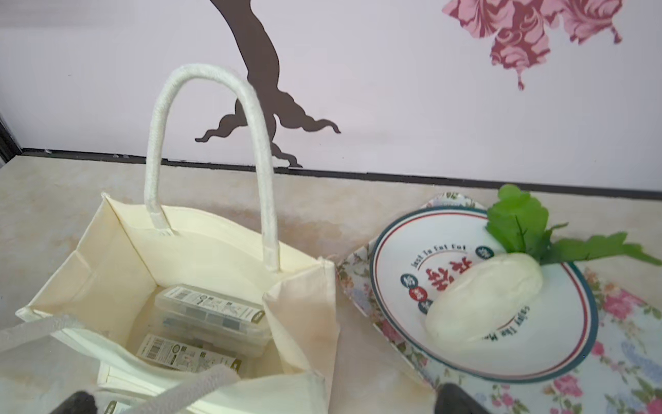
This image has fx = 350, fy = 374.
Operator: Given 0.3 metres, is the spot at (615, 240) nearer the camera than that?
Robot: no
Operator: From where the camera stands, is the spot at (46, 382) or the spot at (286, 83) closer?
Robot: the spot at (46, 382)
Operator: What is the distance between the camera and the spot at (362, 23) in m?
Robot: approx. 0.459 metres
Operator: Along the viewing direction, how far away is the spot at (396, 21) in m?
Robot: approx. 0.456 metres
